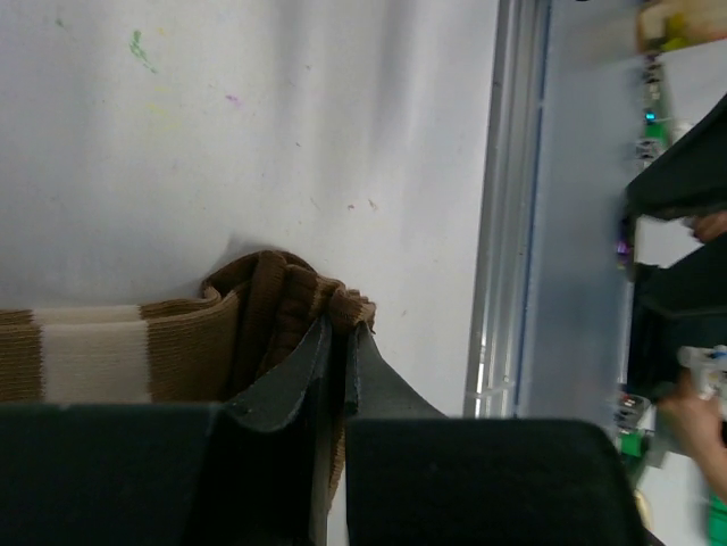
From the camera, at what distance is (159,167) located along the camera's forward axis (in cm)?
12.5

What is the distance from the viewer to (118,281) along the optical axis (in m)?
0.118

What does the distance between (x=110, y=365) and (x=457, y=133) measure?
0.698 ft

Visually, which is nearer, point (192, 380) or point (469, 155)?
point (192, 380)

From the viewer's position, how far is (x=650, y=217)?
111 millimetres

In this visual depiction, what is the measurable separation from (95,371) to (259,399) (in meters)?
0.055

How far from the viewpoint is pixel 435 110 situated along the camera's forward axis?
236 mm

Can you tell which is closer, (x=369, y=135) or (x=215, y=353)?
(x=215, y=353)

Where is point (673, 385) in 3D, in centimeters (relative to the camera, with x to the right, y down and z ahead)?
(64.7, 22.7, 91.4)

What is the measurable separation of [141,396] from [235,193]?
6.7 cm

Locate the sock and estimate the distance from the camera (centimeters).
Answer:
(256, 313), 14.0 centimeters

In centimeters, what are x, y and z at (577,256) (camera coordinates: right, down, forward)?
(22.1, -2.0, 45.3)

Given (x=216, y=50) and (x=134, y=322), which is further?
(x=216, y=50)

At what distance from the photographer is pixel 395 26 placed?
0.204m

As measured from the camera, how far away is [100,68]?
0.365 ft

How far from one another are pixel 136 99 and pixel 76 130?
0.018m

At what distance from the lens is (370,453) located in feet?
0.103

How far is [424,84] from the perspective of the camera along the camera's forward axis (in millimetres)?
225
